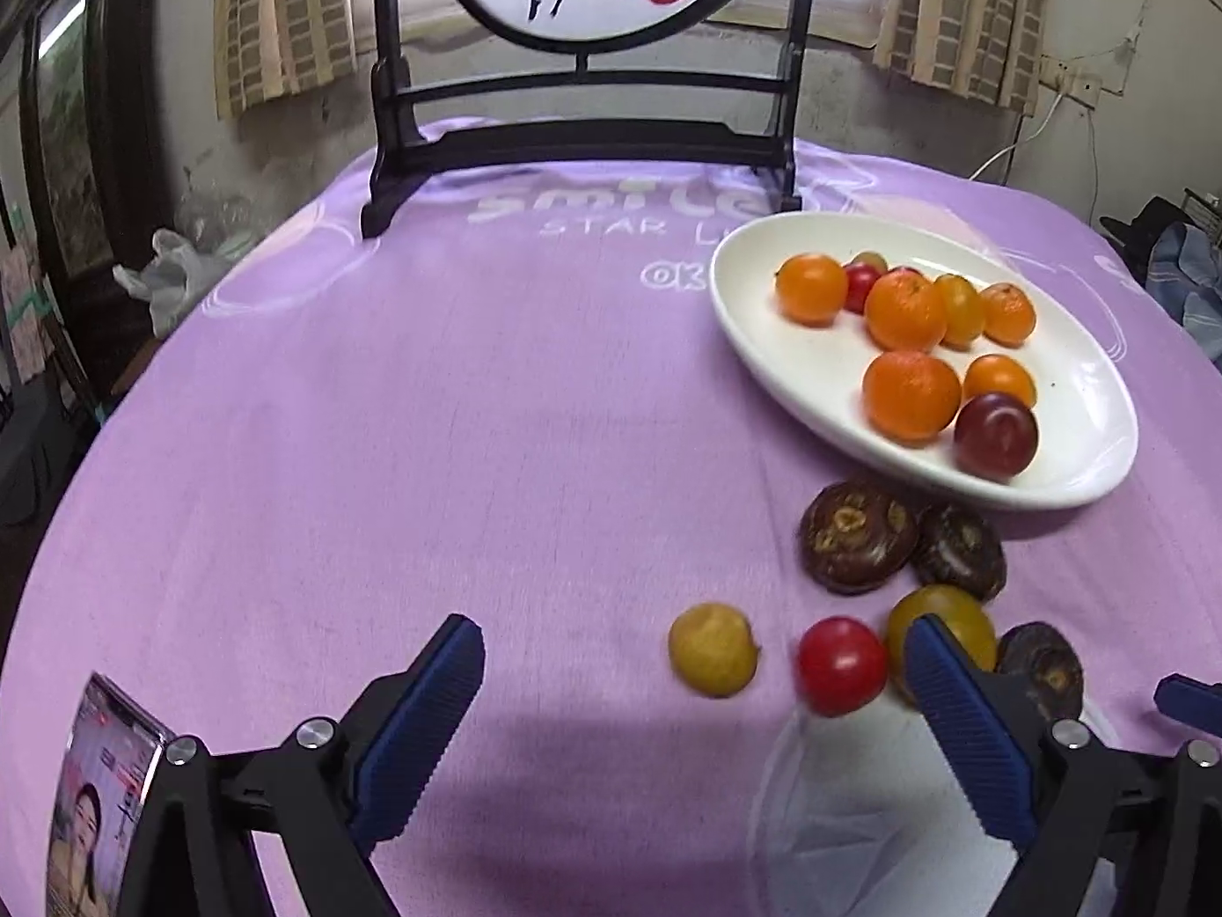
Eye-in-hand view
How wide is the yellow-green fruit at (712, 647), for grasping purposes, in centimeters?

Something like 2.5 cm.

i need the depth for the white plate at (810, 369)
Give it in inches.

Close to 10.1 in.

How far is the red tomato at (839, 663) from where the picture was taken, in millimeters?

That's 148 mm.

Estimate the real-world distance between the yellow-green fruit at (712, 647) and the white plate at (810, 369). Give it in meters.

I'd say 0.155 m.

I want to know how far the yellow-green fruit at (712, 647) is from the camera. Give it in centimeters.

Somewhere near 15.0 cm.

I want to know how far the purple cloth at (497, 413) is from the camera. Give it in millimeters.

That's 228 mm.

